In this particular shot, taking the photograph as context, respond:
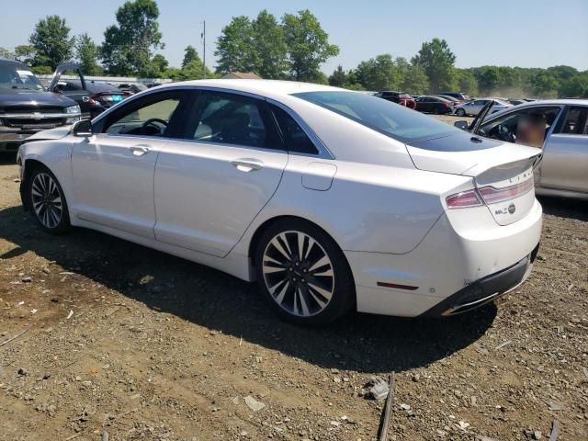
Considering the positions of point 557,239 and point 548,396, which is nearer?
point 548,396

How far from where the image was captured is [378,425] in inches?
99.7

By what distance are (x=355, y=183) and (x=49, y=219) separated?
136 inches

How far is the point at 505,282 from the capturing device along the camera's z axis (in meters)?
3.04

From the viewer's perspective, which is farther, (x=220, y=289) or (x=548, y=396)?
(x=220, y=289)

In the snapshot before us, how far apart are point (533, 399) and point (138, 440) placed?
2.05 meters

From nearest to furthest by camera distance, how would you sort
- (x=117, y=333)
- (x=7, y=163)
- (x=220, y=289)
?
1. (x=117, y=333)
2. (x=220, y=289)
3. (x=7, y=163)

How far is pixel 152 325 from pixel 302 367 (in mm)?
1110

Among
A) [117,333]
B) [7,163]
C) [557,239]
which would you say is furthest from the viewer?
[7,163]

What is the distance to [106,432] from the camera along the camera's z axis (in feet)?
8.04

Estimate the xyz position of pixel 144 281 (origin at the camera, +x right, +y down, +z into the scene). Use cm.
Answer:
(-120, 49, 412)

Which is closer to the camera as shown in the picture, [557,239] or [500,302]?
[500,302]

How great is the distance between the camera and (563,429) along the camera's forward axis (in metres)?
2.52

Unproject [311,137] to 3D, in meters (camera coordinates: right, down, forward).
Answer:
(0.12, -0.55, 3.38)

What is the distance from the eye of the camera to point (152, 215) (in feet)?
13.3

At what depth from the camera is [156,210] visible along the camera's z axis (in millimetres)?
4027

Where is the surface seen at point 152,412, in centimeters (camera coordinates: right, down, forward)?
(-72, 98, 260)

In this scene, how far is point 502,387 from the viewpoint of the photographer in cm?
285

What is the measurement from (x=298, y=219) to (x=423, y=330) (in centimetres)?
114

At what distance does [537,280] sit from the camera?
429 centimetres

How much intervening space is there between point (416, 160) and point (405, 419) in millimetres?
1449

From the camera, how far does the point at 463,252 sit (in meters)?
2.82

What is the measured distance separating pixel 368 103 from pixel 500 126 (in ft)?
13.8
